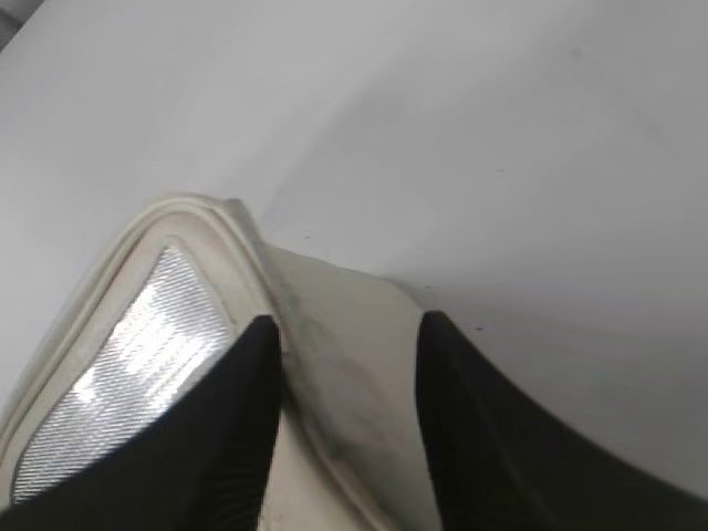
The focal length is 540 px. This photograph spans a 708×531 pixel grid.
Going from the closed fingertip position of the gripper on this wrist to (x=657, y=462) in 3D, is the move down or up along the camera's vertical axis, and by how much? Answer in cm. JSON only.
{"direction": "down", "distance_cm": 5.4}

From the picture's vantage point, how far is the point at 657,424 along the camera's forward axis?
0.203m

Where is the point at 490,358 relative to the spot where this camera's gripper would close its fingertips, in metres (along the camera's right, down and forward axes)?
(0.060, 0.025, 0.118)

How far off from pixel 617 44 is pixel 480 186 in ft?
0.277

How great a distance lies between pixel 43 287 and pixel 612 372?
409 millimetres

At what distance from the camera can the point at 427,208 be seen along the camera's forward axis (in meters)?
0.272

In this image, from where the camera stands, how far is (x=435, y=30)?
0.294 metres

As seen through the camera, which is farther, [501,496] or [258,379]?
[258,379]

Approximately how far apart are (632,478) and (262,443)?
6.1cm

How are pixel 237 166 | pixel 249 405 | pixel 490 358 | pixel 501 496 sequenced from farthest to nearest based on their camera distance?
pixel 237 166
pixel 490 358
pixel 249 405
pixel 501 496

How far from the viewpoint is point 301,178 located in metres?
0.320

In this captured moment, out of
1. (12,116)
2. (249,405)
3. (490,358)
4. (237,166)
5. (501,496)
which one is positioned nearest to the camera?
(501,496)

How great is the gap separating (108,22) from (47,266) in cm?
21.5

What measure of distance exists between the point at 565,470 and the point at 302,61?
1.037 feet

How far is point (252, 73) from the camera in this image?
1.189ft

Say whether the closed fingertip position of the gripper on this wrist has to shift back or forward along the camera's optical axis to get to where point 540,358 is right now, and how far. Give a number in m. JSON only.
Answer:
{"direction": "forward", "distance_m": 0.108}

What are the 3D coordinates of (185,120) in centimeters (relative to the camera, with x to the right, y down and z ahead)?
(-12.2, -8.9, 38.9)

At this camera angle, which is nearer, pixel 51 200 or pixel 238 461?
pixel 238 461

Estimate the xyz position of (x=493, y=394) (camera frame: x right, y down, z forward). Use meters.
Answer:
(0.021, 0.023, 0.085)

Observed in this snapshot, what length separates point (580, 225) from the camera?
233 millimetres

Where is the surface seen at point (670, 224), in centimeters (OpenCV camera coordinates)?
(12.4, -0.8, 21.5)

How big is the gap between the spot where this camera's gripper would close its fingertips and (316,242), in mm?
185

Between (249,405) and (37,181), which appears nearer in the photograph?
(249,405)

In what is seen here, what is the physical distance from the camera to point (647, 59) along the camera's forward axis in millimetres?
234

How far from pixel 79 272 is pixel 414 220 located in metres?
0.276

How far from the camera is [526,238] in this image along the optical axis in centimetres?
24.3

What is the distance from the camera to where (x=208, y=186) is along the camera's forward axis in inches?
14.15
